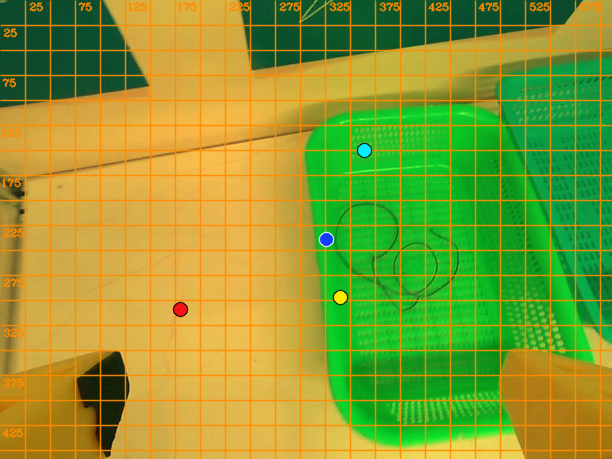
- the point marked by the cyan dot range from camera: 51.6 cm
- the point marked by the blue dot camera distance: 41.7 cm
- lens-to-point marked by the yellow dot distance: 47.9 cm
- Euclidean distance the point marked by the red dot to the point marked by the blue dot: 21.6 cm
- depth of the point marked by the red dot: 48.2 cm
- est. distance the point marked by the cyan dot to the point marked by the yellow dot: 20.2 cm
